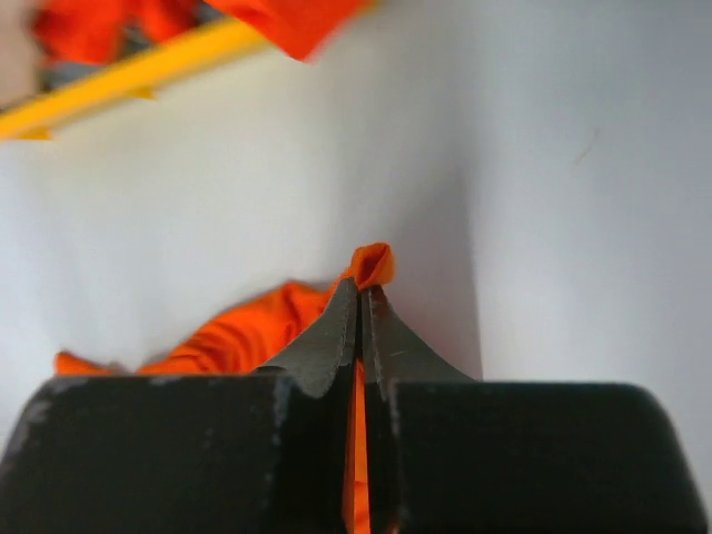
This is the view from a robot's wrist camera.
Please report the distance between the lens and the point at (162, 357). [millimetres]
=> 380 mm.
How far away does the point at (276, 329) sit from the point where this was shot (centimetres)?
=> 31.0 cm.
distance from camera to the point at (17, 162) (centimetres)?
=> 41.5 cm.
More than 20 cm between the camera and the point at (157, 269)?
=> Yes.
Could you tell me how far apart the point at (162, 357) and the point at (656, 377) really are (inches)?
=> 14.4 in.
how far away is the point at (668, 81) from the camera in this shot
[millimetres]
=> 212 mm.
